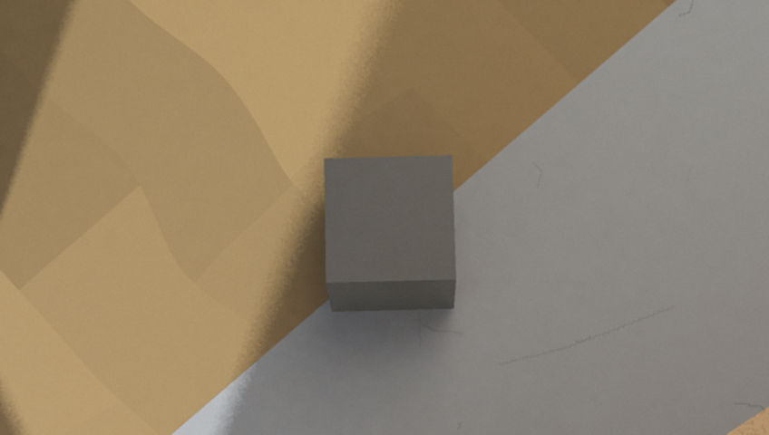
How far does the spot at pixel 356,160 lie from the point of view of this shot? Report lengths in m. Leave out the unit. 0.619
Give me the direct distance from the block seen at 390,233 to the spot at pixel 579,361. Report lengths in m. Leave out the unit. 0.080
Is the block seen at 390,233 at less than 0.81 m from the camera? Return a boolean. true
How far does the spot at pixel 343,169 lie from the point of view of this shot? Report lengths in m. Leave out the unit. 0.618
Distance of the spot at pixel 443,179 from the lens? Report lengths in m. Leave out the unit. 0.616
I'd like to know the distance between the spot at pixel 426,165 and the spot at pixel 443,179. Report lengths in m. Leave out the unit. 0.007
